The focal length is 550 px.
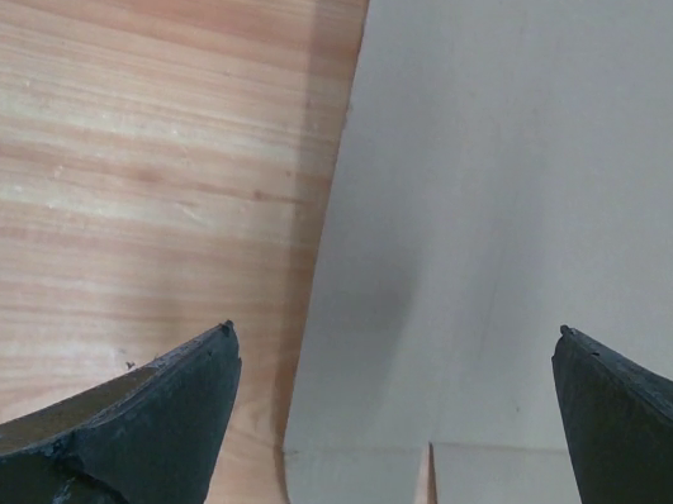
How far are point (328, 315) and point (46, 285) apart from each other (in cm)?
9.5

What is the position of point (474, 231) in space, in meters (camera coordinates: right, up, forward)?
(0.057, 0.009, 0.220)

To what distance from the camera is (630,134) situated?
232 mm

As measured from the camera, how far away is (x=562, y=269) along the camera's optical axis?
0.228 meters

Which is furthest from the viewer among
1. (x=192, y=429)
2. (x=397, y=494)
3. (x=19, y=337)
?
(x=397, y=494)

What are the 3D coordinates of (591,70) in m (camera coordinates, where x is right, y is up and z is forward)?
(0.110, 0.079, 0.228)

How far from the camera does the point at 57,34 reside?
0.640 ft

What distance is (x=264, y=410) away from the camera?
8.01 inches

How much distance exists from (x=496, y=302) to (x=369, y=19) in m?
0.123

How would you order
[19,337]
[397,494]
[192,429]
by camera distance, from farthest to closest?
1. [397,494]
2. [19,337]
3. [192,429]

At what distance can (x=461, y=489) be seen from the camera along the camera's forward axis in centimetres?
21.7

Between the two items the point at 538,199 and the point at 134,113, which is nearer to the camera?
the point at 134,113

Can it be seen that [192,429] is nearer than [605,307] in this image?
Yes

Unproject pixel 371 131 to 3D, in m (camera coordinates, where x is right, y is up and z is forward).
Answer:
(0.014, 0.047, 0.214)

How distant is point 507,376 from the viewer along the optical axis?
8.74 inches

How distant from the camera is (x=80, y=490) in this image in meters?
0.078

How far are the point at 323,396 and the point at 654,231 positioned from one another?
0.545 feet

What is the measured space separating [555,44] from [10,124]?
0.205 meters

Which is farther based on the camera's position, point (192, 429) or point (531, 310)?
point (531, 310)

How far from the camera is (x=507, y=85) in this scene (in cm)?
22.2

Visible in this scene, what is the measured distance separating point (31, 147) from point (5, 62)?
0.028 metres

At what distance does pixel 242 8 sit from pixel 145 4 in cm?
3.3

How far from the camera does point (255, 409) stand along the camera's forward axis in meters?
0.203
